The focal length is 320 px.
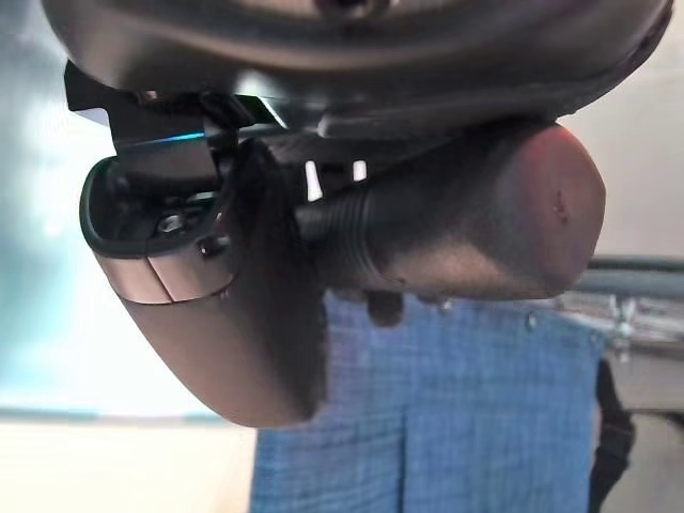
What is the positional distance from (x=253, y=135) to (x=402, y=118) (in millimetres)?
32

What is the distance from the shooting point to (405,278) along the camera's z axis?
0.245ft

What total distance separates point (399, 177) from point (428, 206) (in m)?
0.012

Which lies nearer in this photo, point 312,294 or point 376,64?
point 376,64

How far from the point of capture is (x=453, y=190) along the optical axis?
0.062 metres

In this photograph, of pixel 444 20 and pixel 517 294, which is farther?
pixel 517 294

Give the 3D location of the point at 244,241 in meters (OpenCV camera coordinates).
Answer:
(-0.018, -0.005, 0.060)

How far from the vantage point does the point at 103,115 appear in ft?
0.189

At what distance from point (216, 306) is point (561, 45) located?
6.8 cm

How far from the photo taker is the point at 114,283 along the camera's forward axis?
0.060m

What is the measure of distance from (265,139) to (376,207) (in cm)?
3.0

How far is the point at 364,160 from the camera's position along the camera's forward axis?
0.294 ft

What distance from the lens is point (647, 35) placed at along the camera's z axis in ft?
0.152

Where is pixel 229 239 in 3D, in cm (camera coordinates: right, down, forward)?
(-2.0, -0.5, 5.7)

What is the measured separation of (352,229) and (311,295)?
0.020 meters

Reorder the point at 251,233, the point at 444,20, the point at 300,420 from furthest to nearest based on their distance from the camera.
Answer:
the point at 300,420 → the point at 251,233 → the point at 444,20

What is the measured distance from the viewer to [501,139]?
0.193 feet

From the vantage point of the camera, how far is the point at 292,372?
0.081 metres

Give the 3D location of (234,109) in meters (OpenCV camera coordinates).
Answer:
(-0.021, -0.030, 0.063)

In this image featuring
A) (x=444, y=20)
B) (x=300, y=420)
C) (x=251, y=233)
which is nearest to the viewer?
(x=444, y=20)

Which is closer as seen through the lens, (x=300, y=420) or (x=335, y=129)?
(x=335, y=129)

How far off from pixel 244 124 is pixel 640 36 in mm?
67

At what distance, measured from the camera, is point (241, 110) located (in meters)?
0.064
